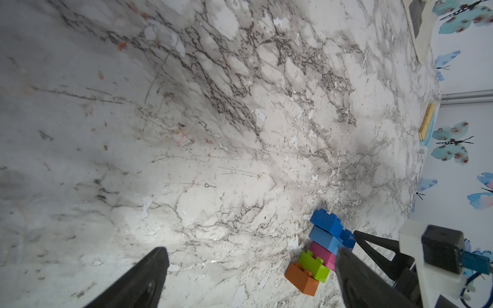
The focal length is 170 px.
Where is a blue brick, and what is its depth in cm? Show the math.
Pixel: (327, 221)
Opposite edges: (323, 229), (333, 213)
Span in pixels = √((333 - 323)² + (229 - 213)²) = 19 px
Real span ≈ 2.5 cm
Distance from the camera = focal length · real span / span in pixels = 170 · 2.5 / 19 = 22.4 cm
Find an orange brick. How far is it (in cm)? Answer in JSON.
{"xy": [298, 277], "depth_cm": 22.8}
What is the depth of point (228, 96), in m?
0.151
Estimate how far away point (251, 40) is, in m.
0.156
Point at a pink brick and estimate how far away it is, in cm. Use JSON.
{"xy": [319, 251], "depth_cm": 24.5}
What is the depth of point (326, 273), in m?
0.237
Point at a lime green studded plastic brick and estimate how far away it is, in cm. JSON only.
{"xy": [310, 264], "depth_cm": 23.5}
